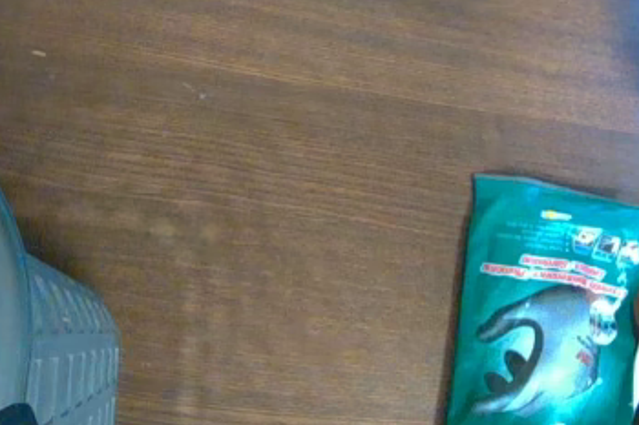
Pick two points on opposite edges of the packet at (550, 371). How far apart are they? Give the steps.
Physical span ≈ 12.5 cm
Endpoints: (456, 363), (631, 378)
Span in pixels = √((631 − 456)² + (378 − 363)²) = 176 px
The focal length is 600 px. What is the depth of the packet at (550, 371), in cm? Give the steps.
Distance = focal length × physical span / span in pixels = 600 × 12.5 / 176 = 42.6 cm
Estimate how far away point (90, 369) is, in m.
0.31
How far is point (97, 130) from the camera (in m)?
0.44
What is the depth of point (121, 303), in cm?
42.4
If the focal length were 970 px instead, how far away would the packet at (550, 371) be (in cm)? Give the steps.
Distance = focal length × physical span / span in pixels = 970 × 12.5 / 176 = 68.9 cm
